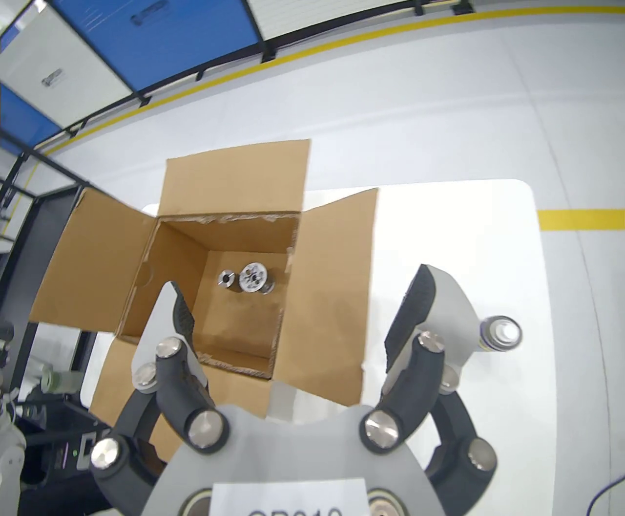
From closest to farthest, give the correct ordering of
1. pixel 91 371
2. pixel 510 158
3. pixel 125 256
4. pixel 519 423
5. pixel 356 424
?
pixel 356 424 → pixel 519 423 → pixel 125 256 → pixel 91 371 → pixel 510 158

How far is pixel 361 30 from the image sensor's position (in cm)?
167.6

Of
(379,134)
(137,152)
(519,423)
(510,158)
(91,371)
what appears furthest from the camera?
(137,152)

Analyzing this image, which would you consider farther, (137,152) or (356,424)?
(137,152)

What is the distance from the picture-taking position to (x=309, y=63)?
68.24 inches

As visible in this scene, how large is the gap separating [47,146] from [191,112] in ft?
8.781

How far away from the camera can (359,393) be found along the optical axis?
20.8cm

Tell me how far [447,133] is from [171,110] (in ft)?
7.646

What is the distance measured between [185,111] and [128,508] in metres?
2.637

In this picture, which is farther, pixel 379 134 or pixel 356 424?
pixel 379 134

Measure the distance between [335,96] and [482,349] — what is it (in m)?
1.709

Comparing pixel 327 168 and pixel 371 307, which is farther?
pixel 327 168

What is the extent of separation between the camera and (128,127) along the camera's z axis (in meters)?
2.300

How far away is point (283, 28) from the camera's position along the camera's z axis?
5.703 ft

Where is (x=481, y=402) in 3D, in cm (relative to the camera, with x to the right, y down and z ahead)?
(26.3, 21.0, 32.8)

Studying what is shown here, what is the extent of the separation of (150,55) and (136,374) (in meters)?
3.035

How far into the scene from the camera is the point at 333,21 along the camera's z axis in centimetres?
165.9

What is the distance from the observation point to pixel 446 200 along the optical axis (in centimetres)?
43.6

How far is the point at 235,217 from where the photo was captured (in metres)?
0.391

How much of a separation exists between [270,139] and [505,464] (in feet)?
5.740

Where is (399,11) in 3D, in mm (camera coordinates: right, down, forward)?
(741, -1870, 1599)

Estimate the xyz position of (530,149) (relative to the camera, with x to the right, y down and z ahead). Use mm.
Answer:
(1066, -512, 1002)

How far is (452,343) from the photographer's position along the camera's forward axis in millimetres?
74
